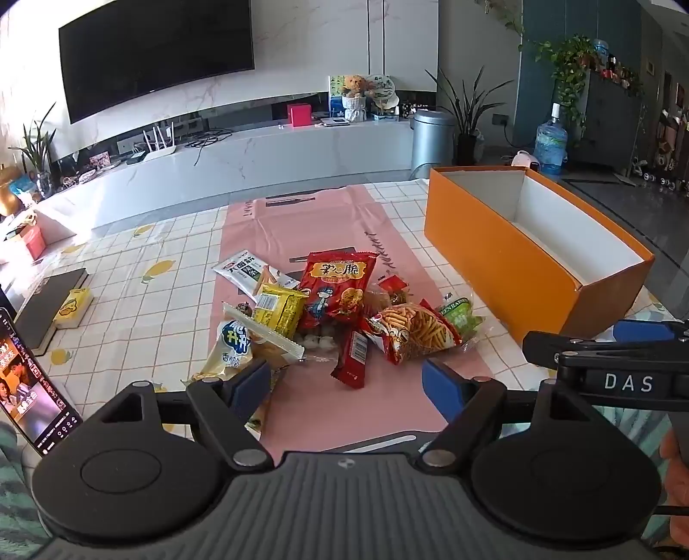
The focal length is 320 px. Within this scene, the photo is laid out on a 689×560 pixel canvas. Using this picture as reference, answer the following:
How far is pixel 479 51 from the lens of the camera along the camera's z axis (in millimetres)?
1678

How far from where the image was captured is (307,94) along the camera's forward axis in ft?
5.582

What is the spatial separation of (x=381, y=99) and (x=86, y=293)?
189.2 cm

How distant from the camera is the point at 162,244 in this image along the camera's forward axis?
1.716 ft

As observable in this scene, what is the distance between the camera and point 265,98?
1.636 m

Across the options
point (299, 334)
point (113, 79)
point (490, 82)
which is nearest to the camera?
point (299, 334)

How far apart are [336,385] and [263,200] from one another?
463 millimetres

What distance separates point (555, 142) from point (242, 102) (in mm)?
2226

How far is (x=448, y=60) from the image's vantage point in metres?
1.703

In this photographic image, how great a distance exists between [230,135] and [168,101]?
1.546 ft

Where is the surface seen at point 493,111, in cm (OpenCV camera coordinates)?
(113.6, -135.8, 202.0)

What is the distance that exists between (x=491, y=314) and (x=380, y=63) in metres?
1.914

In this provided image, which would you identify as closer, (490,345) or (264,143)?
(490,345)

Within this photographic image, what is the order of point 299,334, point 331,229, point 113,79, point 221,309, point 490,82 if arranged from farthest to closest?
point 490,82 → point 113,79 → point 331,229 → point 221,309 → point 299,334

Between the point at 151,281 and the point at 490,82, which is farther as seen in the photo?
the point at 490,82

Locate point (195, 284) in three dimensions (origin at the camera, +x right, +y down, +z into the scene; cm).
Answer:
(-21.9, -0.6, 43.3)

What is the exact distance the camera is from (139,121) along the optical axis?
57.37 inches

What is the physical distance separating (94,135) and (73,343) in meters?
1.903

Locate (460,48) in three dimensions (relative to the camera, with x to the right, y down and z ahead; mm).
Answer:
(792, -1650, 1650)

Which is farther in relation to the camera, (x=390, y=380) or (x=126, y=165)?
(x=126, y=165)

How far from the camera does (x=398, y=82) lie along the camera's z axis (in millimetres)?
1746

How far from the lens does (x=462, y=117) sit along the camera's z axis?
1.851m

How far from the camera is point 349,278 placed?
0.358 metres
